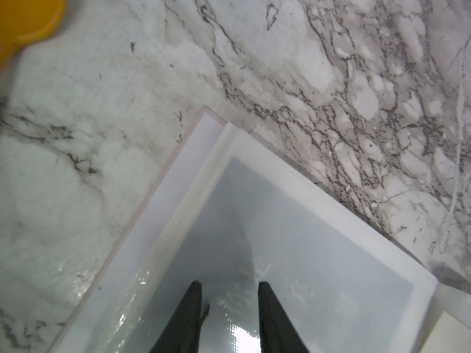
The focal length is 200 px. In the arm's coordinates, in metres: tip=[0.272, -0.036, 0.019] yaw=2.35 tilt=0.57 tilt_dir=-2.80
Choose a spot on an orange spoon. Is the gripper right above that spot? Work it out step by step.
Orange spoon: at (18, 22)
Where the gripper would land: (223, 285)
Gap right in the image: about -0.088 m
Gap up in the image: about 0.113 m
Image right, in the arm's axes = (cos(yaw), sin(yaw)) = (cos(2.35), sin(2.35)) = (-0.703, 0.711)
Image up, in the arm's axes = (-sin(yaw), cos(yaw)) = (-0.711, -0.703)
Move = gap right * image right + gap up * image up = -0.088 * (-0.703, 0.711) + 0.113 * (-0.711, -0.703) = (-0.018, -0.142) m
New position = tip + move = (0.272, -0.036) + (-0.018, -0.142) = (0.254, -0.178) m
Distance to move = sqrt((-0.018)^2 + (-0.142)^2) = 0.143 m
Lined up (within 0.02 m)? 0.143 >= 0.02, so no
